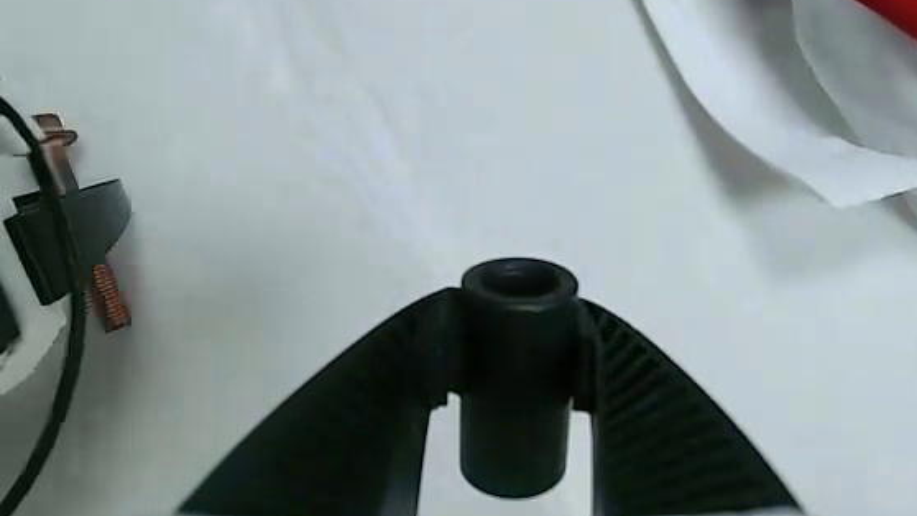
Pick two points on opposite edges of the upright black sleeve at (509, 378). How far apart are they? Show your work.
True size ≈ 1.9 cm
Endpoints: (465, 378), (576, 378)
Apparent size = 576 − 465 = 111 px
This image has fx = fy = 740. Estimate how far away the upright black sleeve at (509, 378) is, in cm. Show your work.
Depth = focal length × true size ÷ apparent size = 740 × 1.9 ÷ 111 = 12.7 cm
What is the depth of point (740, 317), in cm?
26.0
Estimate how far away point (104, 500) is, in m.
0.251
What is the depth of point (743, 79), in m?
0.263
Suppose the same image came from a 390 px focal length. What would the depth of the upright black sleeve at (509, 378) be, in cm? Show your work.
Depth = focal length × true size ÷ apparent size = 390 × 1.9 ÷ 111 = 6.7 cm
